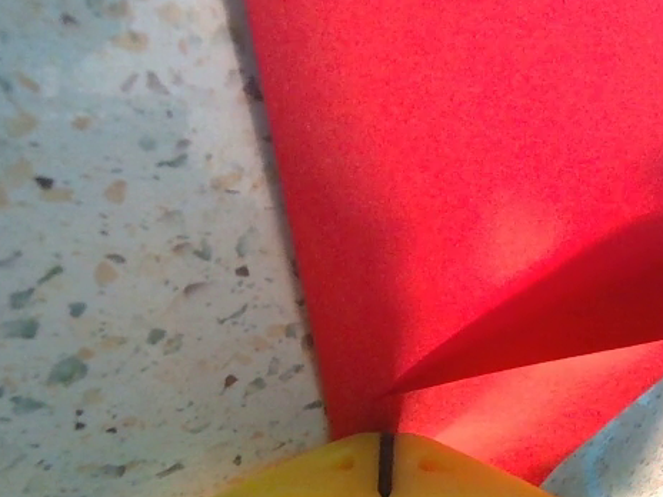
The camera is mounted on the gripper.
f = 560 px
The straight-line distance between the surface at (397, 422) and the surface at (133, 334) is 46 millimeters.
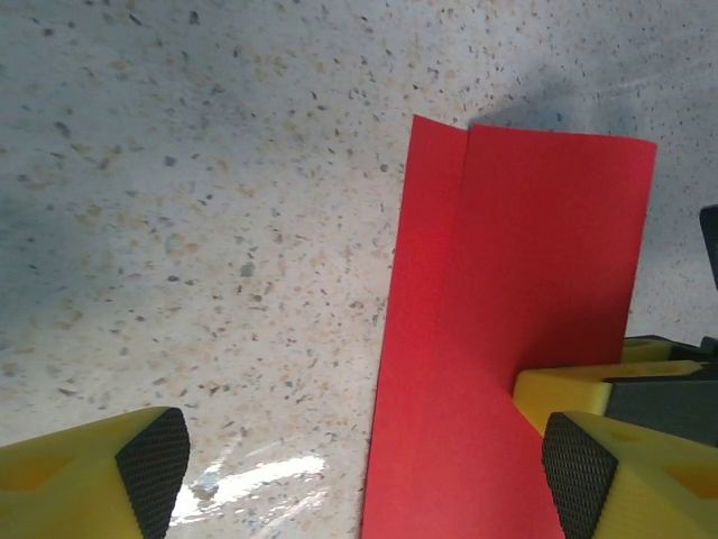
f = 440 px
The straight-line distance between the surface at (432, 297) and the surface at (620, 454) is 115 millimeters.
